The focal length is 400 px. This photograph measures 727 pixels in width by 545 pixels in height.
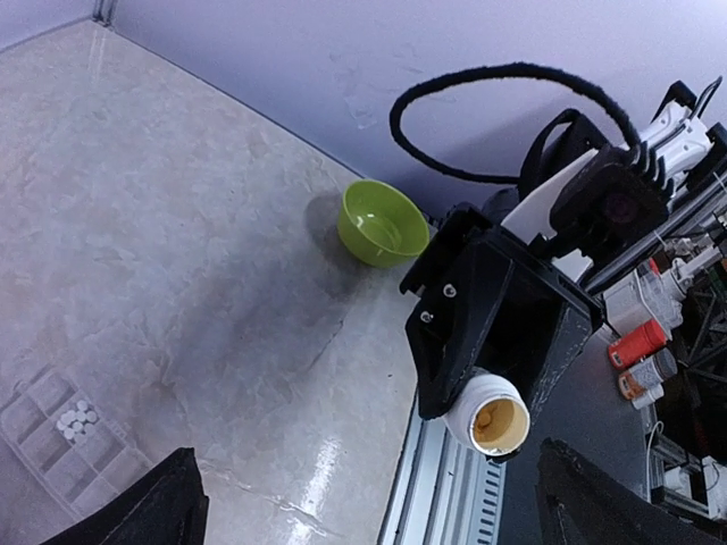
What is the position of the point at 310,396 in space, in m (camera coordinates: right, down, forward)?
(-0.046, 0.106, 0.330)

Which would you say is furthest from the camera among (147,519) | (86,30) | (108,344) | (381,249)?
(86,30)

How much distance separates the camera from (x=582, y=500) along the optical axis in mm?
70

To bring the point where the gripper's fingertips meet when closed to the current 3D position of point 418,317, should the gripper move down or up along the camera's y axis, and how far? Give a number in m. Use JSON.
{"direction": "up", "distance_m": 0.029}

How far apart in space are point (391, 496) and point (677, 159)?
1.320ft

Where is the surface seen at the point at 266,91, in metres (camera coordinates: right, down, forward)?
(-0.159, -0.293, 0.590)

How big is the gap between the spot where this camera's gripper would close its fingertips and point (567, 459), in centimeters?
4.9

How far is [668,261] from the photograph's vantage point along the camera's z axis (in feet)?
3.459

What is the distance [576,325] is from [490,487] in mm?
276

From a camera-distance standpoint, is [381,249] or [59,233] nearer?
[59,233]

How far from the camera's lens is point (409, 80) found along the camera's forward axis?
1.731 feet

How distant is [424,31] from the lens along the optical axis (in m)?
0.474

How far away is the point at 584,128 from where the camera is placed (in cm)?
20.7

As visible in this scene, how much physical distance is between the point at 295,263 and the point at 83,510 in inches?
11.80

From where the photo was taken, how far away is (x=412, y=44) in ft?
1.613

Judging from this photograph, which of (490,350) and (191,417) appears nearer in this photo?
(490,350)

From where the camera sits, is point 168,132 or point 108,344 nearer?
point 108,344

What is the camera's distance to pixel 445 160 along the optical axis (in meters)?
0.595

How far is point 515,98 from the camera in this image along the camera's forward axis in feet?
1.649

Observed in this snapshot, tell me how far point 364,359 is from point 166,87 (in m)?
0.439

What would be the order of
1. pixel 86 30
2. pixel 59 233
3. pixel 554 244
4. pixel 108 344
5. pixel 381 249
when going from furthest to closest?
pixel 86 30 → pixel 381 249 → pixel 59 233 → pixel 108 344 → pixel 554 244

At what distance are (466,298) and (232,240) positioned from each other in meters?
0.286

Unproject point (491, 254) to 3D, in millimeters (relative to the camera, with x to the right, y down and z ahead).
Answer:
(55, -8, 168)

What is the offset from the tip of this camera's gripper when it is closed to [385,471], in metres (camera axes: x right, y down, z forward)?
(0.017, 0.123, 0.227)

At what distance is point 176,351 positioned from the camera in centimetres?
29.1

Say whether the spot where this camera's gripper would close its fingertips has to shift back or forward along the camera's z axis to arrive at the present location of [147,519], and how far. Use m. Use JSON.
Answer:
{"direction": "back", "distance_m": 0.029}

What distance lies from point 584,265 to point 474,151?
1.416 feet
